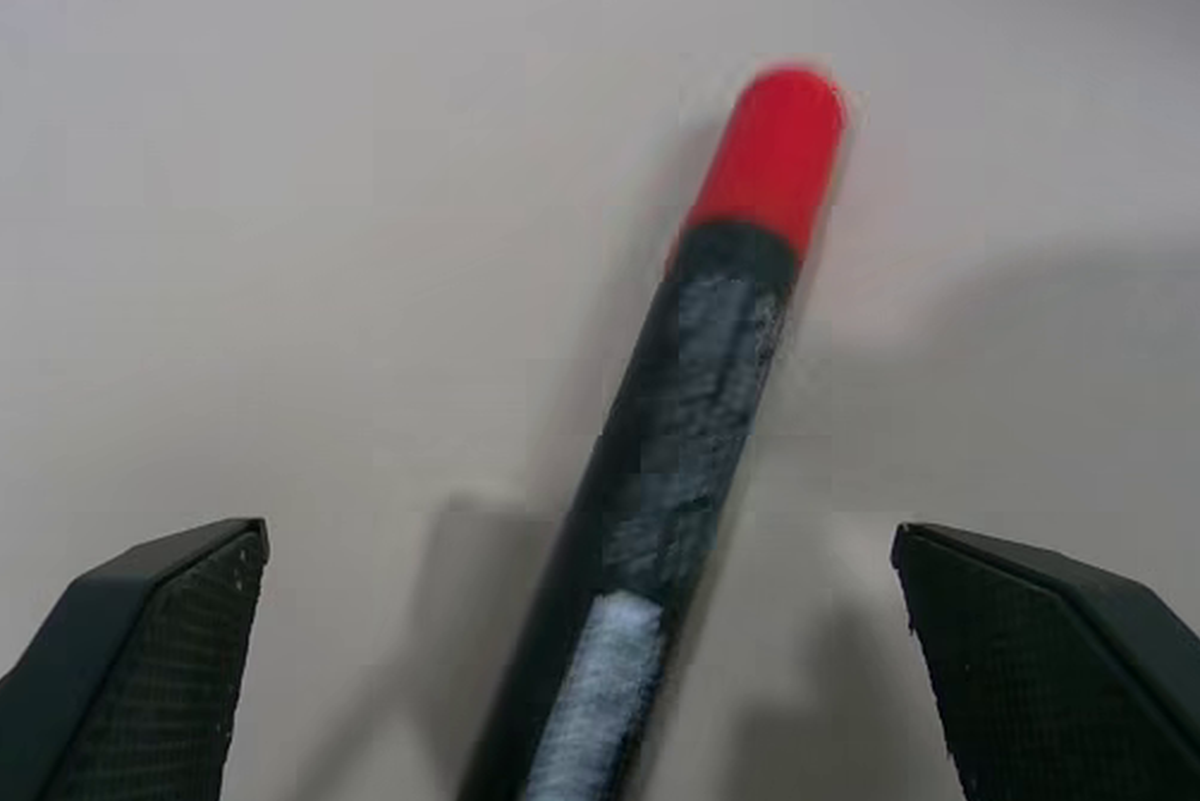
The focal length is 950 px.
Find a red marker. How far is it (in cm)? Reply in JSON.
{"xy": [543, 785], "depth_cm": 9.7}
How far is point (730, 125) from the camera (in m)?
0.131
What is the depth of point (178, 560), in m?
0.082
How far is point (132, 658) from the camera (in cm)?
6.9
